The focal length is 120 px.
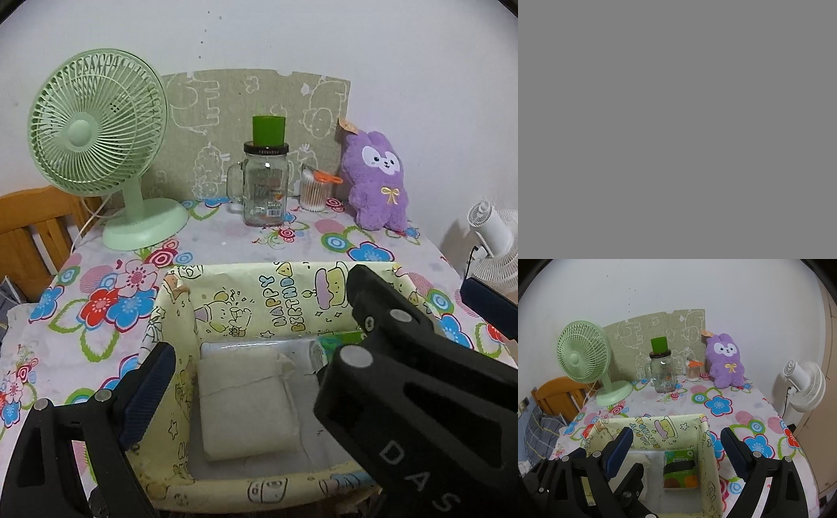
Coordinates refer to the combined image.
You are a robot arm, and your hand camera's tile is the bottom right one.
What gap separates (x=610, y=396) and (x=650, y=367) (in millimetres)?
193

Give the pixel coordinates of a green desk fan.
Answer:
[585,358]

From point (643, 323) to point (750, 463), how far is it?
20.72 inches

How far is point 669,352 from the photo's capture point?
0.373 m

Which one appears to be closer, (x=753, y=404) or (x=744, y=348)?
(x=753, y=404)

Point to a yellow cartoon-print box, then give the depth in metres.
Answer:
[669,432], 0.195 metres

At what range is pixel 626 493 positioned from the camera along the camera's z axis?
0.218 ft

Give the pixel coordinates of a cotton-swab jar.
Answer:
[693, 371]

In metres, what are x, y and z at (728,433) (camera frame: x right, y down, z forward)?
(0.046, 0.034, 0.099)

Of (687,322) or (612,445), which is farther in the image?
(687,322)

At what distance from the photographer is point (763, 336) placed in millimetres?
430

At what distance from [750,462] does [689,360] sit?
439 mm

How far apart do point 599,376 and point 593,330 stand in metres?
0.155

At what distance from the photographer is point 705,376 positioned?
1.647ft

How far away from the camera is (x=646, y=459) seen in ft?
0.683

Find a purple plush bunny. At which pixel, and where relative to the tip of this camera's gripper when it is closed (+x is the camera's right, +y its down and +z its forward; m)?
[726,362], offset (0.170, -0.148, 0.256)

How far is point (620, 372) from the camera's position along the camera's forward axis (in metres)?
0.536

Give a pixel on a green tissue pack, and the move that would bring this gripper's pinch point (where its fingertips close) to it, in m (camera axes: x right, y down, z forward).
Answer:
(680, 470), offset (0.005, 0.080, 0.037)

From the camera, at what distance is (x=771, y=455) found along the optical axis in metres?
0.178

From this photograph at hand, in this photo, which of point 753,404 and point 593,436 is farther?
point 753,404

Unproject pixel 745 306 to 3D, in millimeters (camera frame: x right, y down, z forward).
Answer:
(298, -385, 362)

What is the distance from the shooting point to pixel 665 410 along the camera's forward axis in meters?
0.353

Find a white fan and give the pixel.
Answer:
(805, 386)
